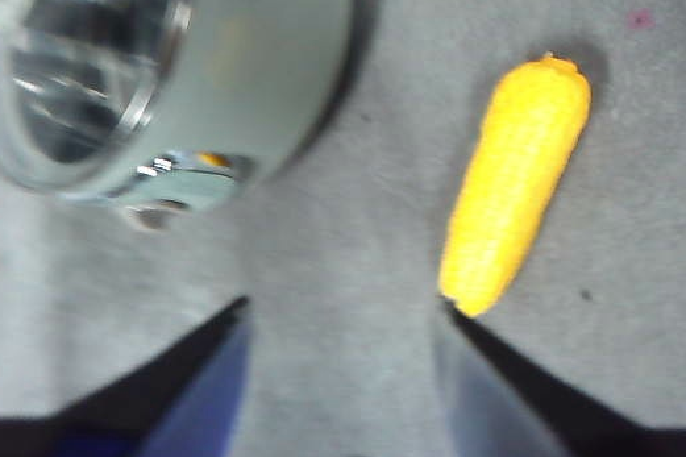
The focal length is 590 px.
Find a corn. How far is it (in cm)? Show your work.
Location: (537, 112)
Opposite edges: (469, 166), (548, 201)
Apparent span = √((548 − 469)² + (201 − 166)²) = 86 px
True span ≈ 4.2 cm
Distance = focal length × true span ÷ apparent span = 590 × 4.2 ÷ 86 = 28.8 cm
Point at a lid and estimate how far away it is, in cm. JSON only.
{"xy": [95, 42], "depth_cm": 39.9}
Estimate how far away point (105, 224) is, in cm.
53.7
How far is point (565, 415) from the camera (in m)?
0.083
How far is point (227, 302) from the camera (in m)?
0.443
